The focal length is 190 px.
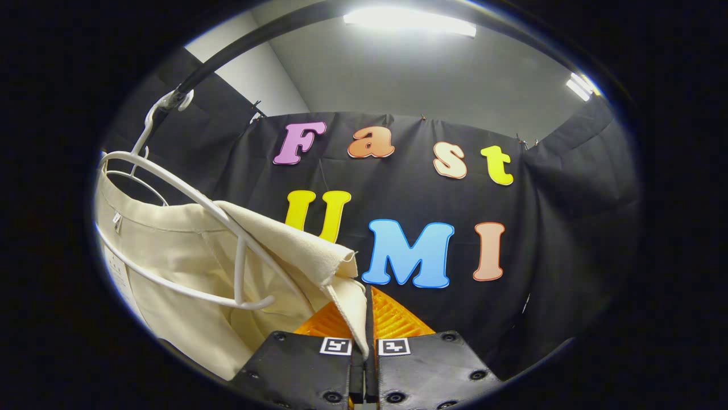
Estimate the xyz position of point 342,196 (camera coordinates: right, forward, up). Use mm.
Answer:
(-98, 788, 65)

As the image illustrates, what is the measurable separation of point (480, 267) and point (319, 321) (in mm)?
812

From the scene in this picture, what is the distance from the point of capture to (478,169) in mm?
806

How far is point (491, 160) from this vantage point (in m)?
0.813

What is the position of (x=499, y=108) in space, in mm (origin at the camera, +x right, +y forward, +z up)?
(1859, 1624, 1580)

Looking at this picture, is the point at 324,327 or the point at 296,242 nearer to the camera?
the point at 324,327

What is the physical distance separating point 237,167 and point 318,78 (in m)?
1.866

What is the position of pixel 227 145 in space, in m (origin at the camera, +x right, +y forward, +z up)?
(-0.899, 0.868, 0.471)

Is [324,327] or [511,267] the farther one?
[511,267]

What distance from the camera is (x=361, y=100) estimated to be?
82.52 inches

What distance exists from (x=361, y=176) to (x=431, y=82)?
6.357ft

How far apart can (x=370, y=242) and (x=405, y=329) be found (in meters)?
0.647

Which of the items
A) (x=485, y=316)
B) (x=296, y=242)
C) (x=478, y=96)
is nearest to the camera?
(x=296, y=242)

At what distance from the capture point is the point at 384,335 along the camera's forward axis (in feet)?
0.246

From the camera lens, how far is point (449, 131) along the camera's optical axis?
2.963 ft

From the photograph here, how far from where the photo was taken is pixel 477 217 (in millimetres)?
725

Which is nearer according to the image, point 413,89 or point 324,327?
point 324,327

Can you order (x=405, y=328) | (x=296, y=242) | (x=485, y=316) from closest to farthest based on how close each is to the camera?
(x=405, y=328), (x=296, y=242), (x=485, y=316)

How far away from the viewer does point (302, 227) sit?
74.9 cm

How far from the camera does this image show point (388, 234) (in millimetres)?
727

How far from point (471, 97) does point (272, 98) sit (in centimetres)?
255.0

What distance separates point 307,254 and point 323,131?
3.287 ft

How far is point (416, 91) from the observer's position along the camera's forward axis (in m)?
1.798
